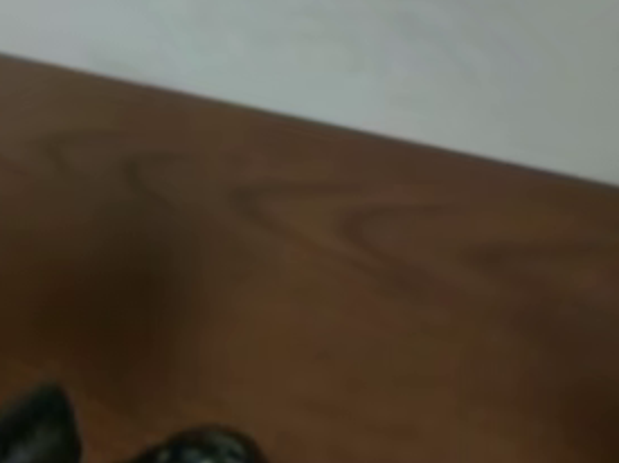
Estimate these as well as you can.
For this image, determine the depth of the spot at column 262, row 407. Answer in cm.
46.7 centimetres
Of the spot at column 77, row 405 and the spot at column 453, row 135, which has the smaller depth?
the spot at column 77, row 405
How far off is the spot at column 478, row 410 from whoever took this picture, in cm?
44.2 centimetres
From the spot at column 453, row 135, how far is the spot at column 478, row 410, in cm?
24.6 centimetres
Are the camera and the spot at column 518, row 362 separated by more than 20 centimetres? (Y/N)
Y
What is the depth value of the spot at column 478, row 347, in cm?
47.3 centimetres
how about the spot at column 455, row 414, is it farther than 100 centimetres from the camera
(Y/N)
N
Checking: how far is the spot at column 518, row 362 from the spot at column 262, row 407, in cm?
16.3 centimetres
